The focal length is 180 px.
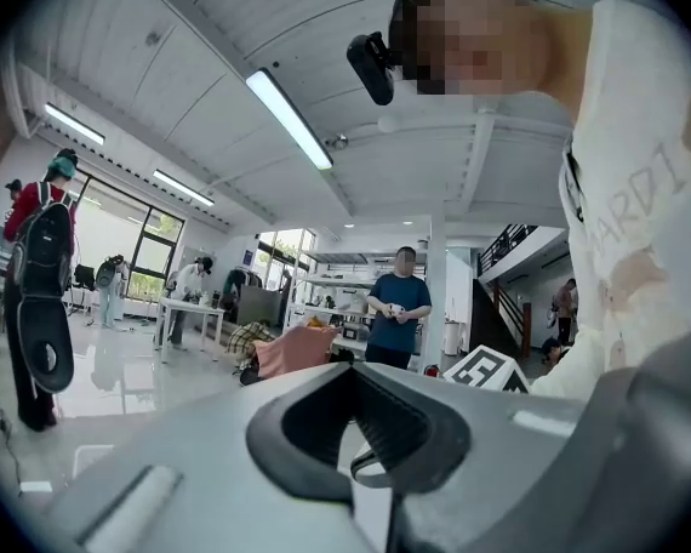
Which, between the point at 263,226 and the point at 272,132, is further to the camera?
the point at 263,226

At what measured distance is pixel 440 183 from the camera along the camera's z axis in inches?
88.50

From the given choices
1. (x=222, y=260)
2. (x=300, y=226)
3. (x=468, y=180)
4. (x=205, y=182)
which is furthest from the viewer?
(x=222, y=260)

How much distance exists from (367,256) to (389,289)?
98.5 cm

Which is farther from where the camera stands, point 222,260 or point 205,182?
point 222,260

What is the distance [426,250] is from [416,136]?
52.53 inches

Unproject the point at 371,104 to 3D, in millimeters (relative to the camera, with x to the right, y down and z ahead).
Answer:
(242, -1649, 1344)

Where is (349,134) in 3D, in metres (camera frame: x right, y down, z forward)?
(0.040, -1.556, 1.680)

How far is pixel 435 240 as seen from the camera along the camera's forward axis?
2531 millimetres

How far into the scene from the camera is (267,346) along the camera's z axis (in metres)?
1.52

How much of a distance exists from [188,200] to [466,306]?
23.302 feet

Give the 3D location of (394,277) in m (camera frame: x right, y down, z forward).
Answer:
(0.498, 0.007, 1.811)

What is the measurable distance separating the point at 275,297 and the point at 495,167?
5.71 m

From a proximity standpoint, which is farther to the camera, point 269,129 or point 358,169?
point 358,169

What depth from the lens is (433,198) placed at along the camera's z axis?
8.514 feet

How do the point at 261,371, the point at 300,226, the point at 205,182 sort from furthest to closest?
the point at 300,226 > the point at 205,182 > the point at 261,371

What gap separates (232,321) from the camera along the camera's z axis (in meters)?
4.45

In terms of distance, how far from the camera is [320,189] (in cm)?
286.0

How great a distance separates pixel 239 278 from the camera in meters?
4.94

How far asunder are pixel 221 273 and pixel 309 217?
3.28m

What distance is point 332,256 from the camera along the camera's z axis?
2943mm

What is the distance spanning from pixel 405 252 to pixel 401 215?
52.58 inches

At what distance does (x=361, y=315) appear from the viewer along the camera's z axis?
87.00 inches
